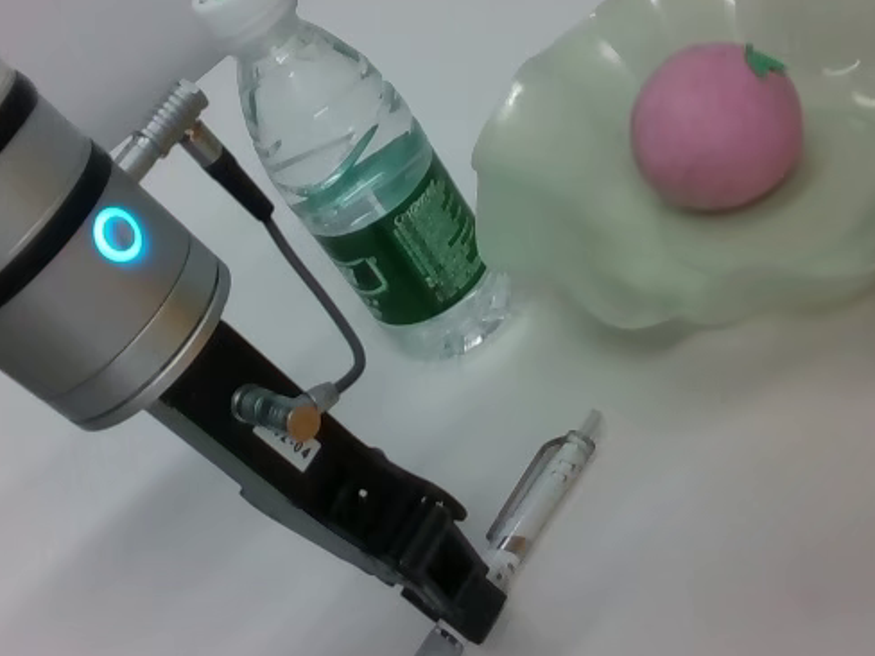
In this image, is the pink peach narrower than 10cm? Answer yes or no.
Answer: yes
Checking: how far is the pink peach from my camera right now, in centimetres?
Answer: 40.0cm
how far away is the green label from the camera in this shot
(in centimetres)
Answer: 41.6cm
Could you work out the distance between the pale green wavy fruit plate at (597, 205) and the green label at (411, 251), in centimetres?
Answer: 9.3cm
